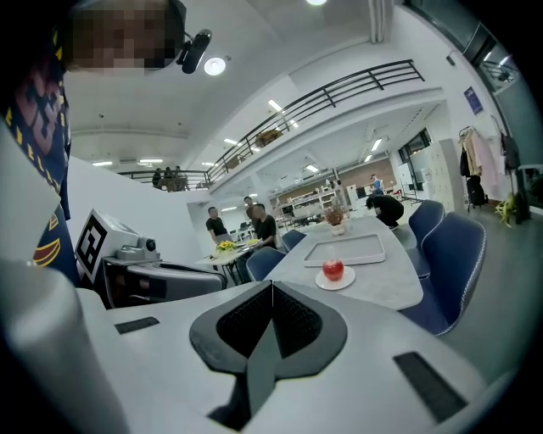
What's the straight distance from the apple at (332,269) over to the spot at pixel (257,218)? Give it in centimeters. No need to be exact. ~203 cm.
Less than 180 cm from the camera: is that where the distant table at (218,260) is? Yes.
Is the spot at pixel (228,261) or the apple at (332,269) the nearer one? The apple at (332,269).
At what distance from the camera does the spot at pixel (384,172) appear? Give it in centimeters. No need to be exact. ~444 cm.
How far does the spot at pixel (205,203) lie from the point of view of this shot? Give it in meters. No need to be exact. ~5.12 m.
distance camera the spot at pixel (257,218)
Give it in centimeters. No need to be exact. ~238 cm.
